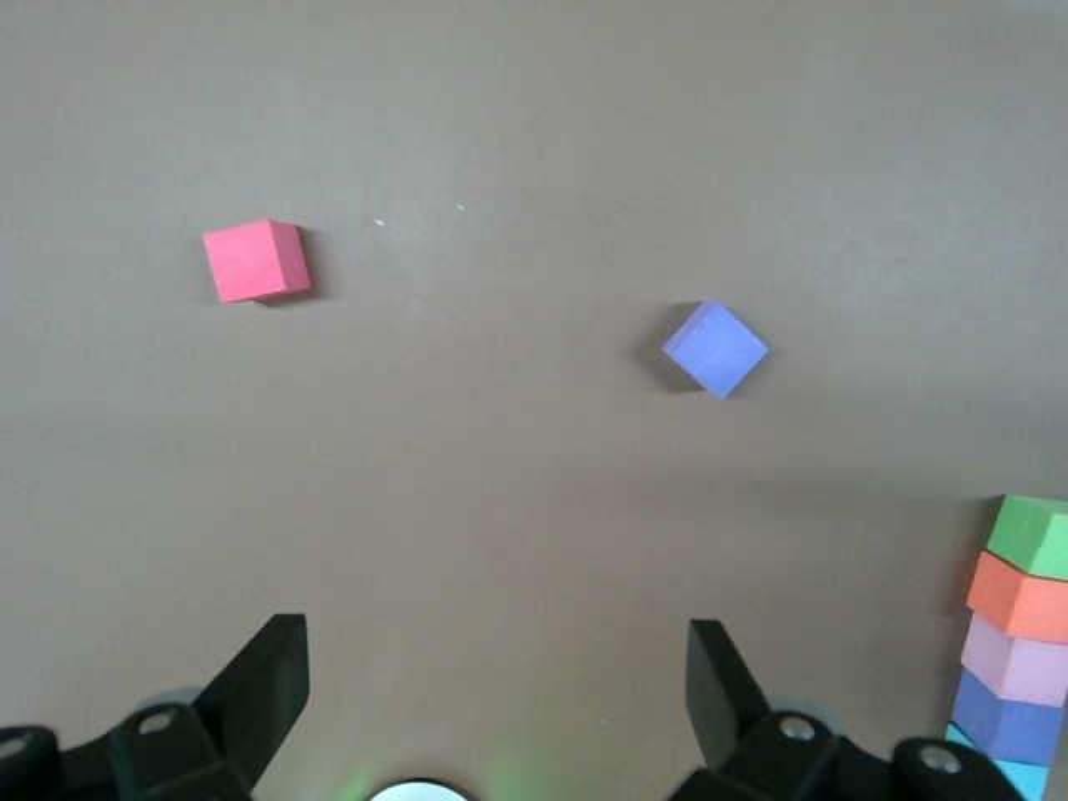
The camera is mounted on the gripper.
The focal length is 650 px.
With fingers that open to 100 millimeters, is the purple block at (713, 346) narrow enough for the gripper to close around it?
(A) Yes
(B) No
(A) Yes
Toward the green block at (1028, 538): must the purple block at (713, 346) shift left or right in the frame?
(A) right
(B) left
(A) right
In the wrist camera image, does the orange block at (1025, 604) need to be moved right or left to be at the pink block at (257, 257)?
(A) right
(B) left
(B) left
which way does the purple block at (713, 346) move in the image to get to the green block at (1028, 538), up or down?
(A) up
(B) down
(B) down
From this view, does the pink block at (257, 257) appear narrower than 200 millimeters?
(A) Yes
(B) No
(A) Yes
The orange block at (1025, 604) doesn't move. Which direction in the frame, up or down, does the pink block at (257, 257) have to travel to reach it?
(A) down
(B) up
(A) down
